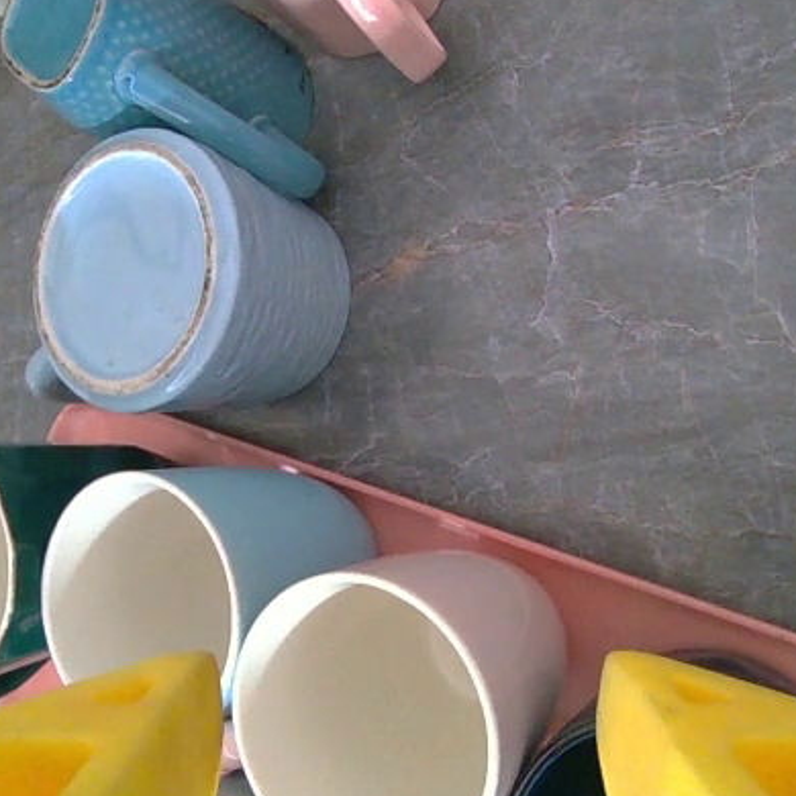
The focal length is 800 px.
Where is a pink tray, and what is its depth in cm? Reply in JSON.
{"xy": [615, 611], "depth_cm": 27.8}
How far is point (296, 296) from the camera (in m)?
0.298
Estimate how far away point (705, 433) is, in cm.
27.1
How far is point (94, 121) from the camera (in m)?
0.291
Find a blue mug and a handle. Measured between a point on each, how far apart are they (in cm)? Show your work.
Blue mug: pixel (117, 39), depth ≈ 27.3 cm
Handle: pixel (258, 145), depth ≈ 29.4 cm
Difference in the image plane ≈ 5.4 cm
Depth difference = 29.4 - 27.3 = 2.1 cm
Distance = √(difference in the image plane² + depth difference²) = √(5.4² + 2.1²) = 5.8 cm
